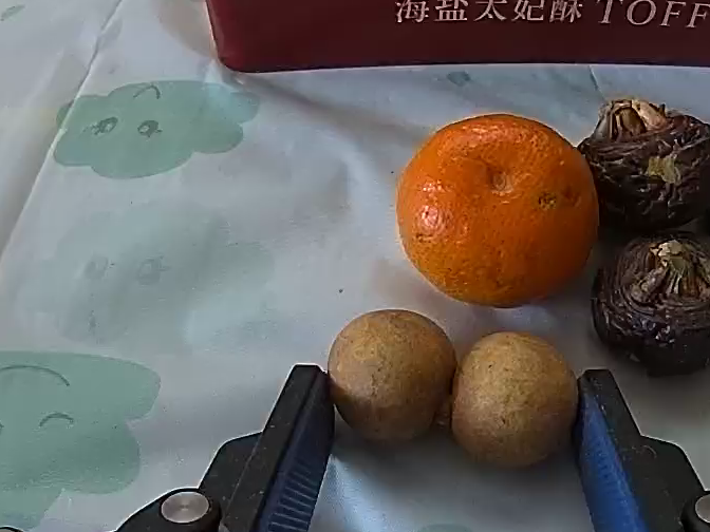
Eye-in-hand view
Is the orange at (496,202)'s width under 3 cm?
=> no
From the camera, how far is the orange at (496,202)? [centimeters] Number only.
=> 12.5
